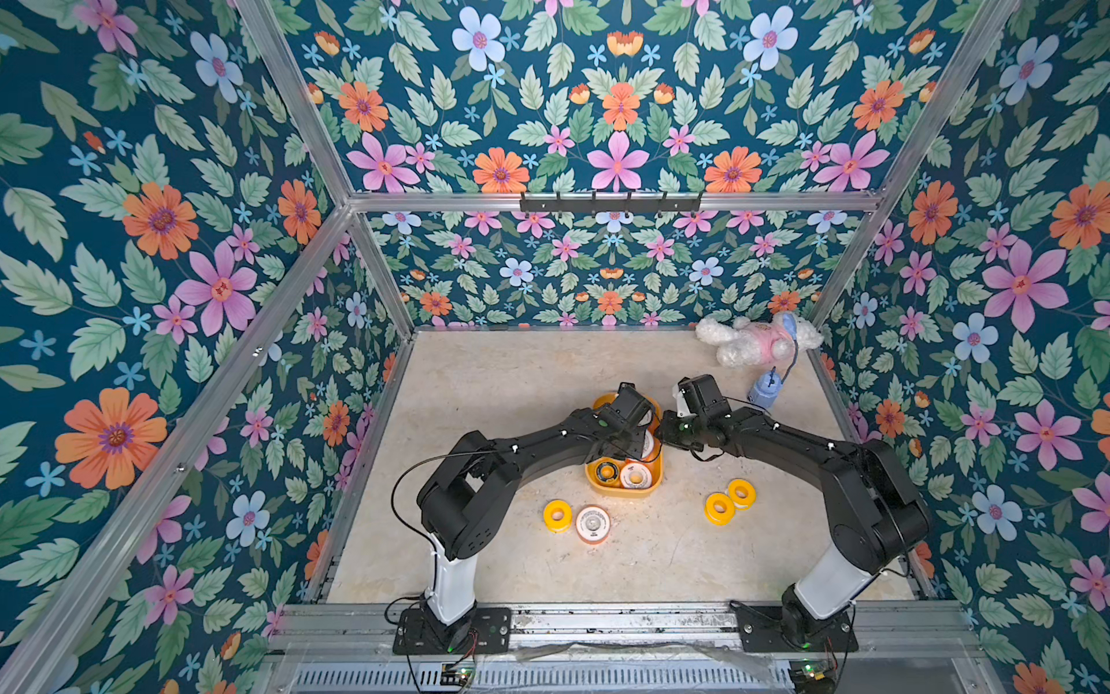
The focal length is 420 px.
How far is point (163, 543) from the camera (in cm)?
57.1
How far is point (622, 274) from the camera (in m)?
1.125
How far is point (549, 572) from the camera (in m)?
0.820
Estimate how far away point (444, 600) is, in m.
0.595
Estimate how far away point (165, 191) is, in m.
0.570
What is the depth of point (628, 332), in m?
1.231
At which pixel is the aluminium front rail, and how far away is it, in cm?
(526, 618), 77.1 cm
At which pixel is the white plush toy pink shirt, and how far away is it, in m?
(740, 342), 1.055 m
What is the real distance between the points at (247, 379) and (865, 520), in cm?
86.5
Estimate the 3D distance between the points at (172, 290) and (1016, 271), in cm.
125.7
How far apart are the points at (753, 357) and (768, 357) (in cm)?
4.3
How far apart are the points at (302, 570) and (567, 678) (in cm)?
56.5
